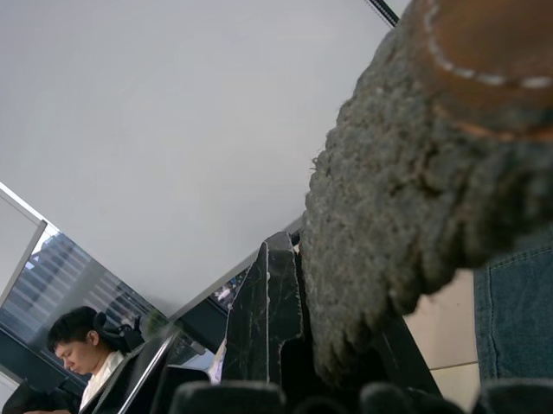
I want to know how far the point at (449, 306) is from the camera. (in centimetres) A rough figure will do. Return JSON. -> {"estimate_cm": 32}
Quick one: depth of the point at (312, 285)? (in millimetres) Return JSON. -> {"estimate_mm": 65}
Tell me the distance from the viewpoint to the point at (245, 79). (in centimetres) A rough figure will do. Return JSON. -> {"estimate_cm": 77}
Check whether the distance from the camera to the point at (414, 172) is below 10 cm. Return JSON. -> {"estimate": true}
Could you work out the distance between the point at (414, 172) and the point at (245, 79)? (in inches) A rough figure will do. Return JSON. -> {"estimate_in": 31}
